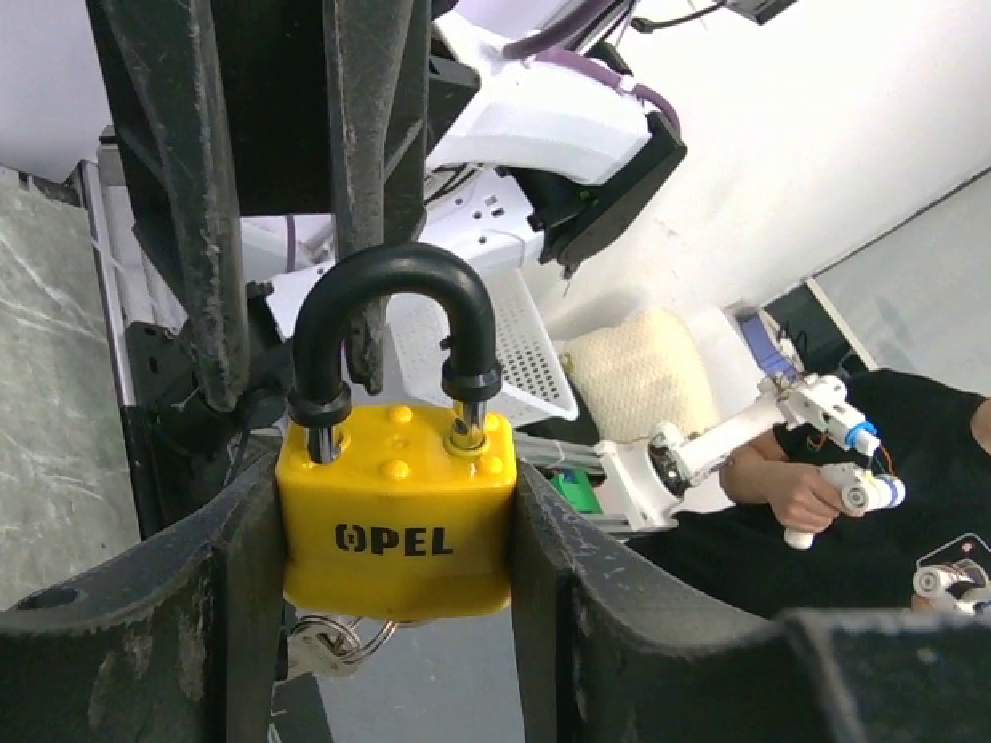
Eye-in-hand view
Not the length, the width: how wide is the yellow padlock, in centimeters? 4 cm or so.
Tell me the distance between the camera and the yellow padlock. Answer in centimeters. It's about 12 cm away.
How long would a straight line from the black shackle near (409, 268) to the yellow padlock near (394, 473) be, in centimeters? About 4 cm, straight-line.
